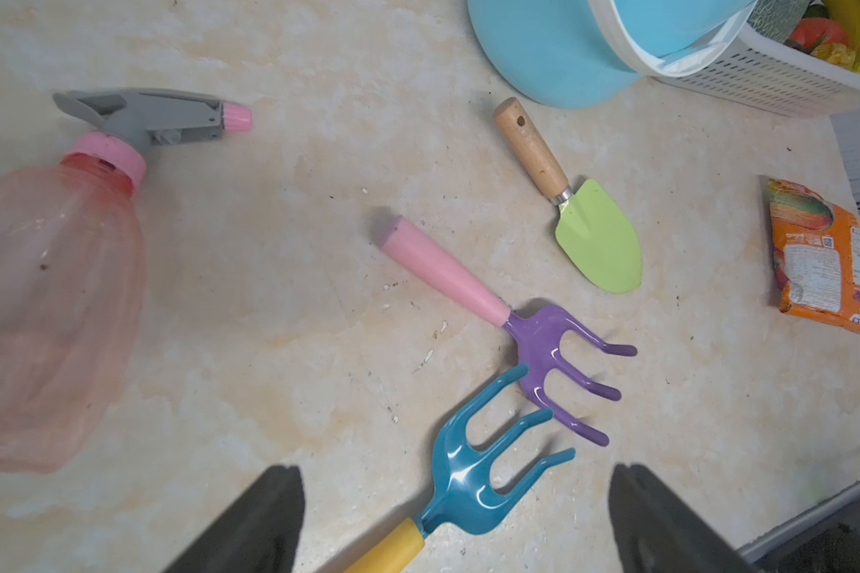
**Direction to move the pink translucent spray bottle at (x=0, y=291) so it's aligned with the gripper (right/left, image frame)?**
right

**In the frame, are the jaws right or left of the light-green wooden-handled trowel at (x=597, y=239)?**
left

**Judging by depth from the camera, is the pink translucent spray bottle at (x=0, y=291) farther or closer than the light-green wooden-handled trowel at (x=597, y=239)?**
closer

